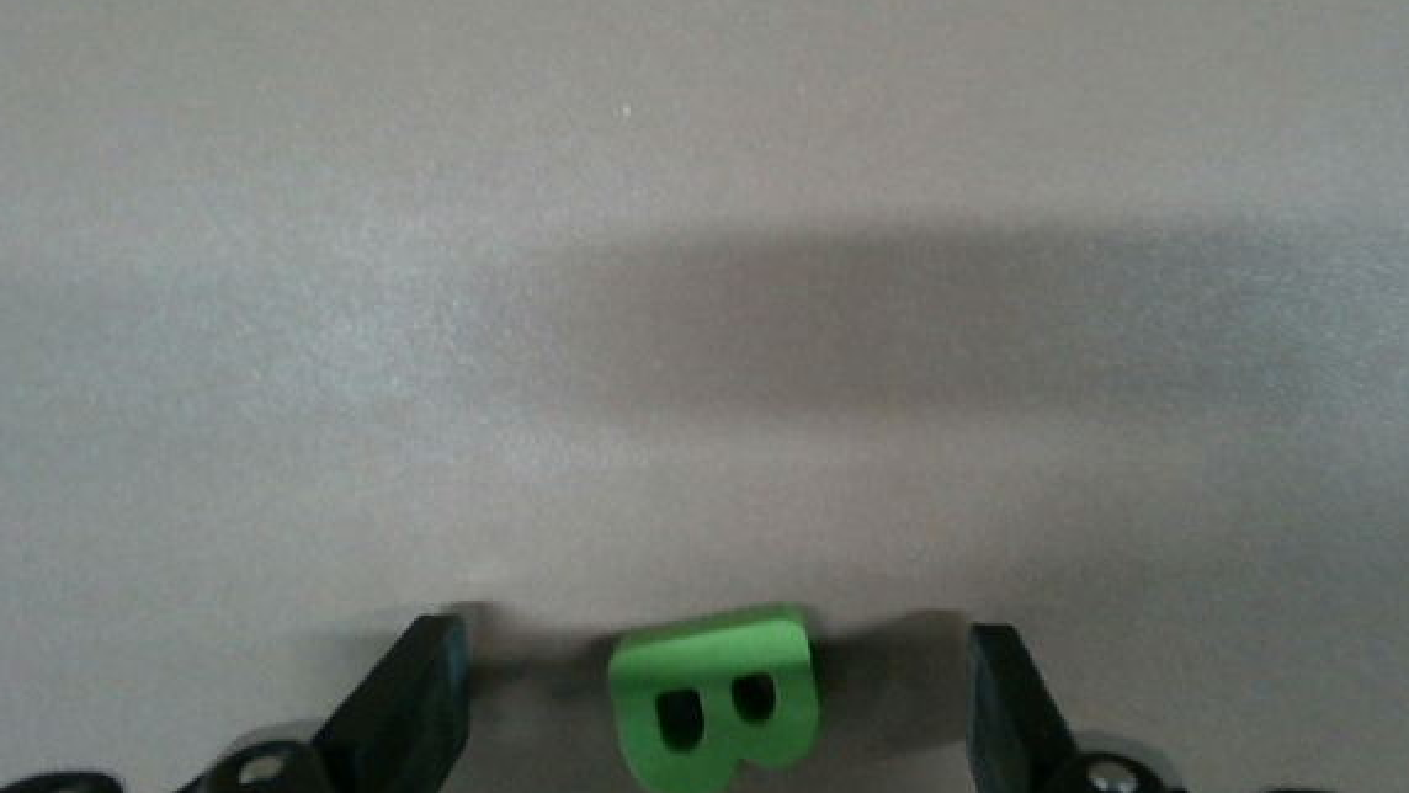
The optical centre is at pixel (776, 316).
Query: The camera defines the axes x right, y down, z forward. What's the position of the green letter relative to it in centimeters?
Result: (-1.0, 6.0, 14.5)
